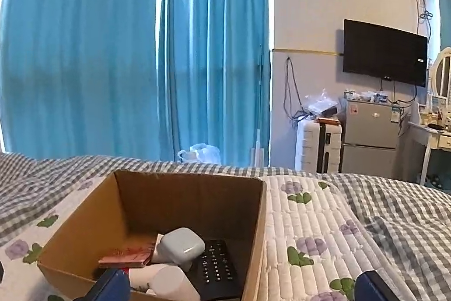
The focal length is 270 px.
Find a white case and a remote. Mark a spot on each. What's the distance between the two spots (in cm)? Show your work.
White case: pixel (181, 246), depth ≈ 31.9 cm
Remote: pixel (218, 265), depth ≈ 29.8 cm
Difference in the image plane ≈ 5.1 cm
Depth difference = 31.9 - 29.8 = 2.1 cm
Straight-line distance = √(difference in the image plane² + depth difference²) = √(5.1² + 2.1²) = 5.5 cm
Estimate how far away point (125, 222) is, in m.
0.392
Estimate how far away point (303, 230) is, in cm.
41.2
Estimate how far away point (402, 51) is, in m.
1.653
